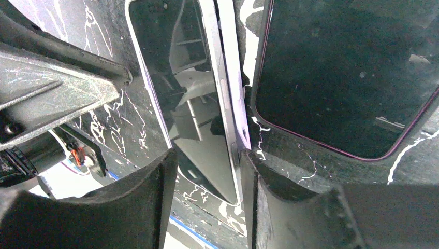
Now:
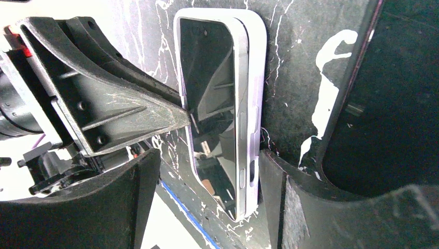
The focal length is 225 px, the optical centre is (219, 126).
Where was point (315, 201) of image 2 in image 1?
on the gripper
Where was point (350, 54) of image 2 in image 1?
[263, 7]
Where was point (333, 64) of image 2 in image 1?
[253, 17]
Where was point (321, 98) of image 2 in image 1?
[247, 49]
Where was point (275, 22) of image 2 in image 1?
out of view
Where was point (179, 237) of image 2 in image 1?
hidden
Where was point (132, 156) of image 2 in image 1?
[70, 153]
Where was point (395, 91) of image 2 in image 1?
[298, 30]
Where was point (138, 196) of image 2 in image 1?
on the gripper
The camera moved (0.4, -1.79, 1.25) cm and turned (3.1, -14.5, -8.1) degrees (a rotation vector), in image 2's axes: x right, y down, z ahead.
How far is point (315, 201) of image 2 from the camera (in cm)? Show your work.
Same point in image 1: it moves with the camera, so can't triangulate
Depth ≈ 6.3 cm
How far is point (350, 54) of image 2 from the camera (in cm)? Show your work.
Same point in image 1: (263, 7)
Lens distortion: small
Corrected for the turn = (263, 7) rotated by (-3.1, 14.5, 8.1) degrees = (342, 24)
Shift in y = 24 − 54 = -30 px
Pixels from centre = 24 − 126 = -102 px
Depth = (focal length × move down − pixels from centre × move ahead) ÷ shift = (225 × (-1.79) − (-102) × 1.25) ÷ (-30) = (-402.75 − (-127.5)) ÷ (-30) = -275.25 ÷ (-30) = 9.2 cm
